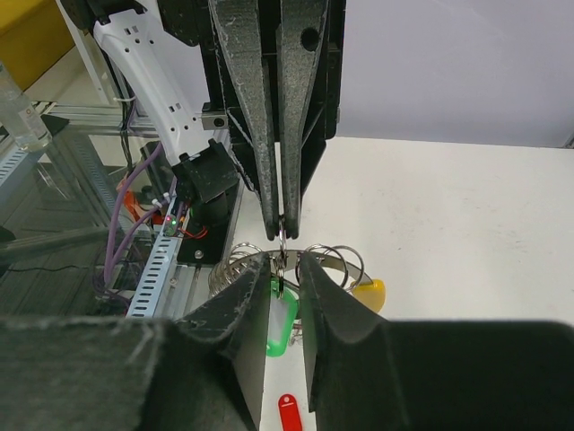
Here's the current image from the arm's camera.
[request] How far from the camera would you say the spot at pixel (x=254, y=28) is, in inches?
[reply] 5.5 inches
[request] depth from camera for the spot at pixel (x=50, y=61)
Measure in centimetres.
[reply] 253.8 centimetres
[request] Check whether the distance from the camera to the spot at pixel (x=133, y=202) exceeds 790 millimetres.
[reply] no
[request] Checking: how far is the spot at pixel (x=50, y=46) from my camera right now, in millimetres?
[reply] 2520 millimetres
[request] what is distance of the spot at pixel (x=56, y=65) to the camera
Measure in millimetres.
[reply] 2578 millimetres
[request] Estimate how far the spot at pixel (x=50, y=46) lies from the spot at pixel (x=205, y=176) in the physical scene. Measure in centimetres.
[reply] 286.0 centimetres
